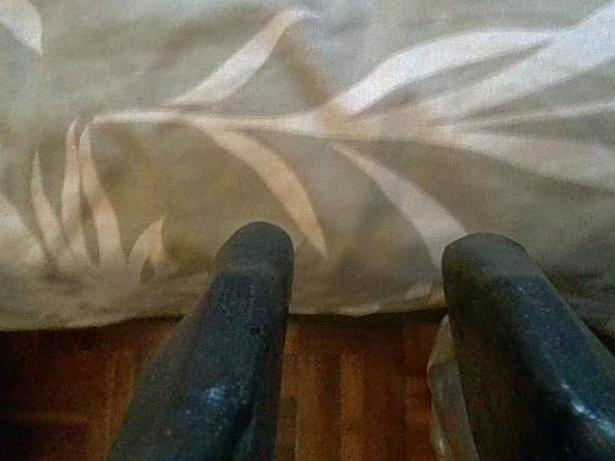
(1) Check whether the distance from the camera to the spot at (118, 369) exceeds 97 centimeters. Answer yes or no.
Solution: No
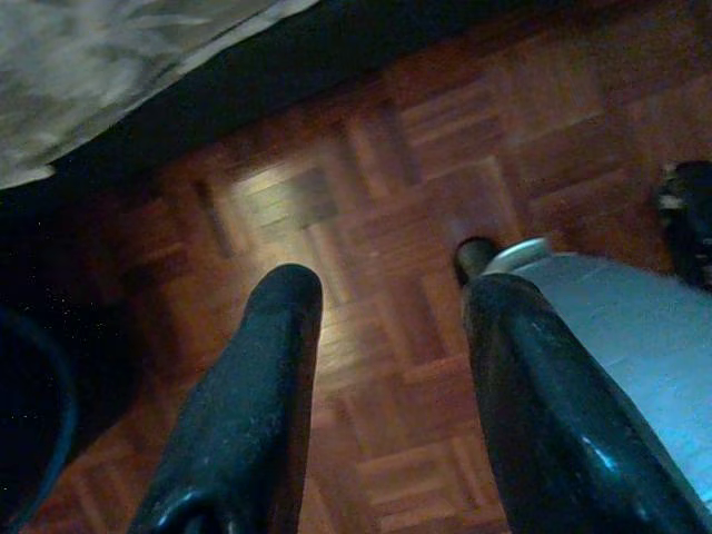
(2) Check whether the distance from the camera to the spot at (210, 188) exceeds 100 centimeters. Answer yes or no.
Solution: No
